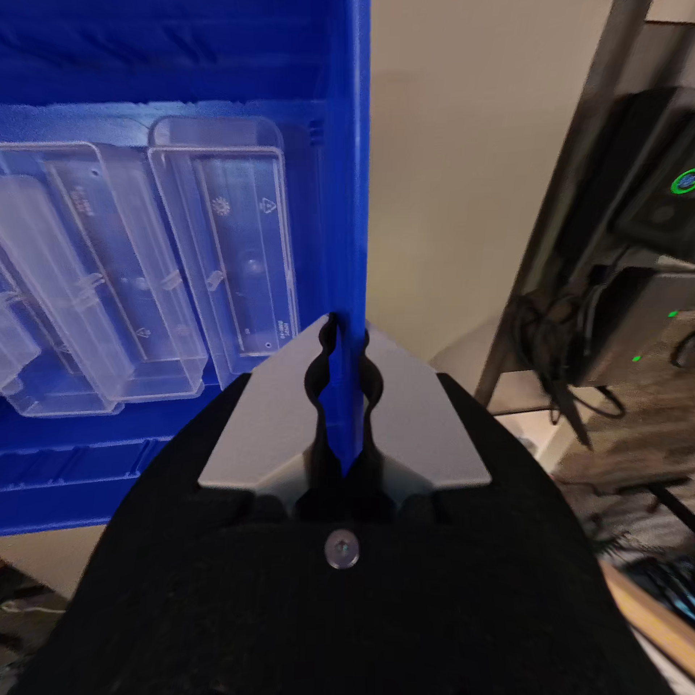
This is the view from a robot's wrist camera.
| point column 207, row 58 camera distance | 0.12m |
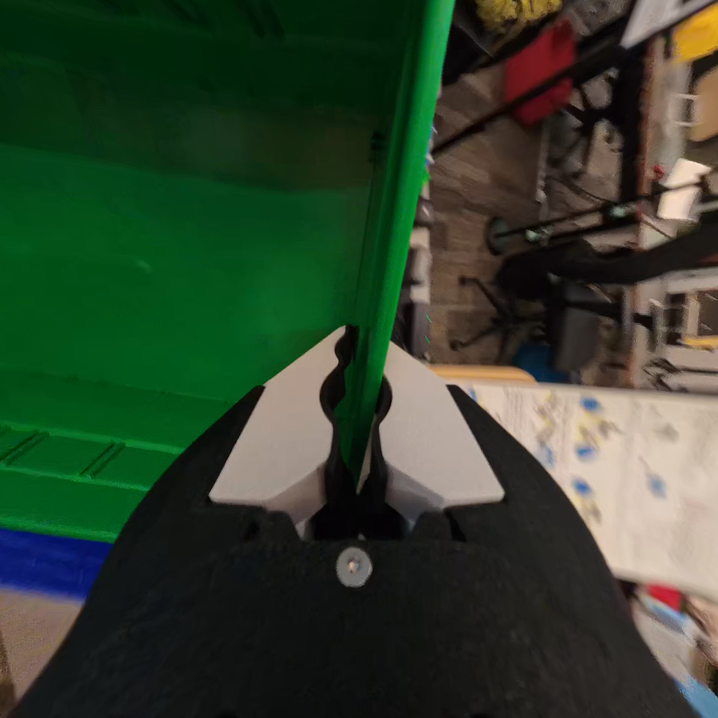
| point column 168, row 369 camera distance | 0.21m |
